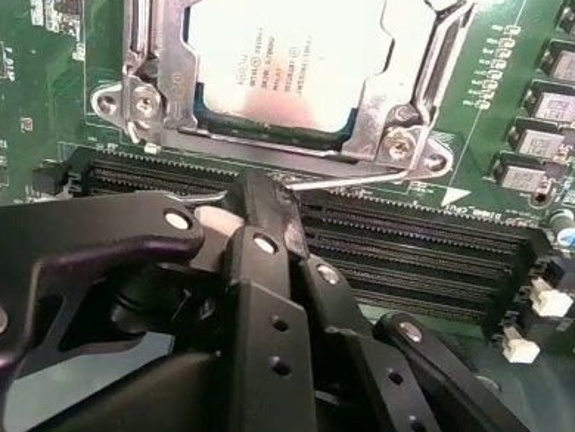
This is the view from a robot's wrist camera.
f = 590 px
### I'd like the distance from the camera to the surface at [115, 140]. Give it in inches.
About 6.8 in

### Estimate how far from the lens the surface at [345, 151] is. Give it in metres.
About 0.165 m

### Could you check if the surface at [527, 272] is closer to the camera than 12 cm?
No

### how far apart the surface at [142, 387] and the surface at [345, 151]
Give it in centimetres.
About 10.4 cm

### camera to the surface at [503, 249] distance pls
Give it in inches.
About 7.3 in

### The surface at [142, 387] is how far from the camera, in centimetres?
About 7.6 cm

